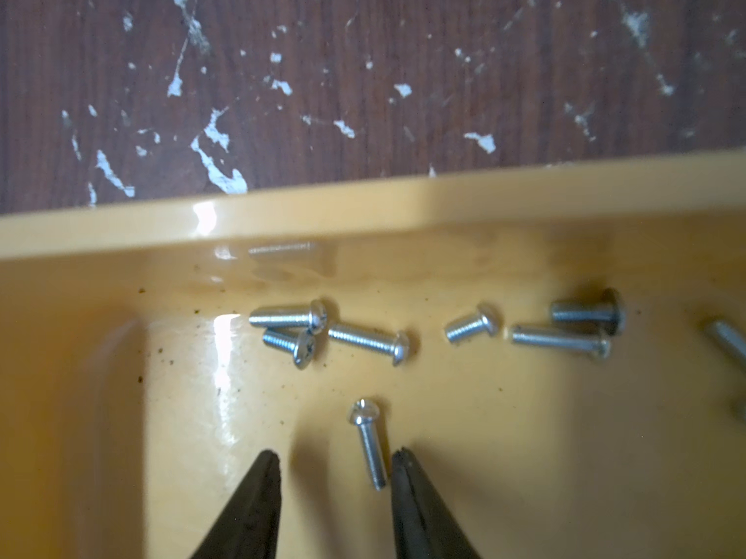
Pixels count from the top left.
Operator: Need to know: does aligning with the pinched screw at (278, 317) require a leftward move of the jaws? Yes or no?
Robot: Yes
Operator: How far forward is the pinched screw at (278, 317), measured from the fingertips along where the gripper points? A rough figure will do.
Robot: Around 1 in to go.
